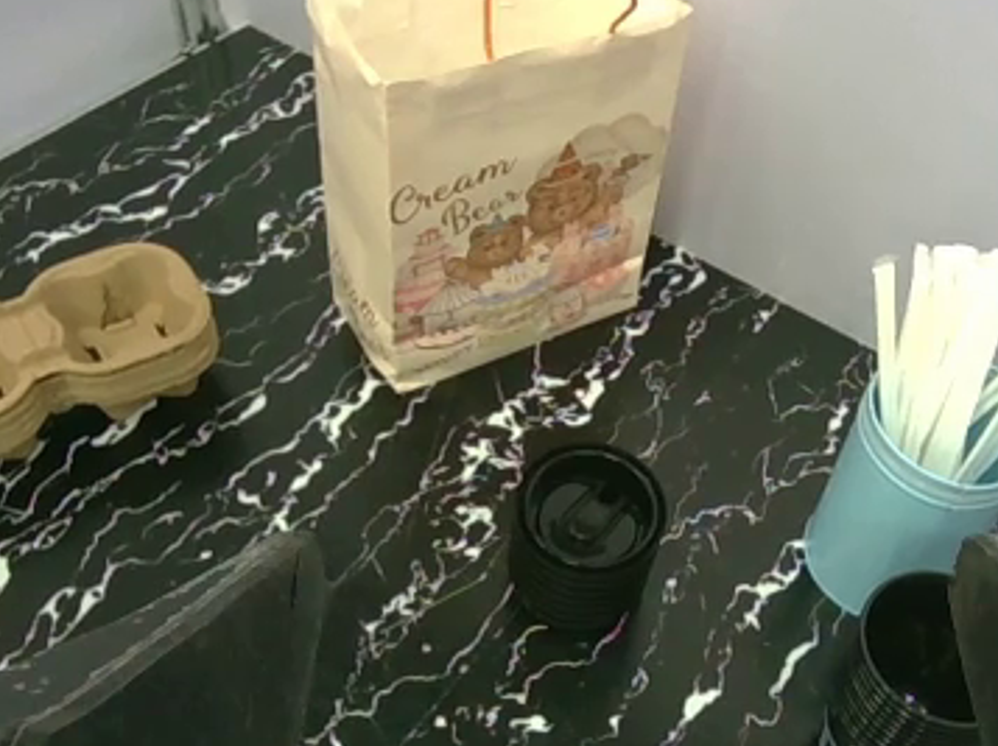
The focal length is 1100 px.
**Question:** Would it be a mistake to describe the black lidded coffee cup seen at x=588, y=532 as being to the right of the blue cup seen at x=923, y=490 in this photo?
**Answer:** Yes.

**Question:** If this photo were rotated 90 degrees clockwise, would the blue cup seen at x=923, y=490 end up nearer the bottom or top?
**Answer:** Bottom.

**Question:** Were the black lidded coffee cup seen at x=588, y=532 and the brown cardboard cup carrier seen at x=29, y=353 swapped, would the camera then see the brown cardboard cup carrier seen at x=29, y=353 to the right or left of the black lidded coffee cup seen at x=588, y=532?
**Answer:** Right.

